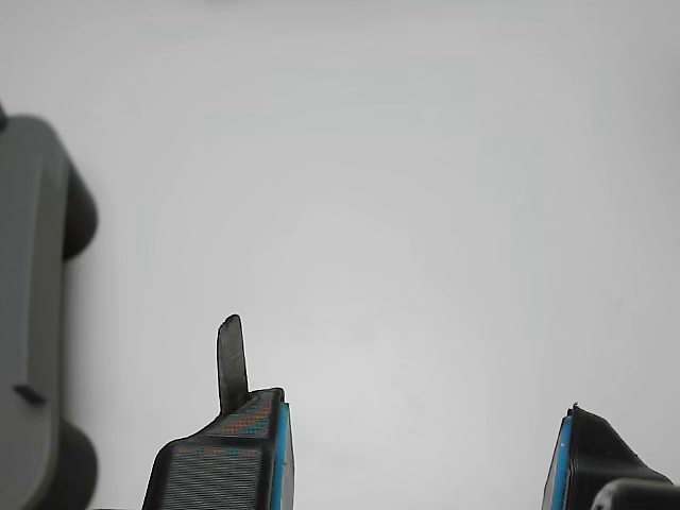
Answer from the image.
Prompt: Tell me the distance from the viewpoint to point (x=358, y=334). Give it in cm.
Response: 29.3 cm

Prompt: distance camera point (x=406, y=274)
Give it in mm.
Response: 303 mm

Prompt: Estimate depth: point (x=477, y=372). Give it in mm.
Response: 285 mm

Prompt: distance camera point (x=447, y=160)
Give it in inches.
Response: 12.8 in

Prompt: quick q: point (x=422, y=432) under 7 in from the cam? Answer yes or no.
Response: no

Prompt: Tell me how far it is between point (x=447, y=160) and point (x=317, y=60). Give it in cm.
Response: 8.5 cm

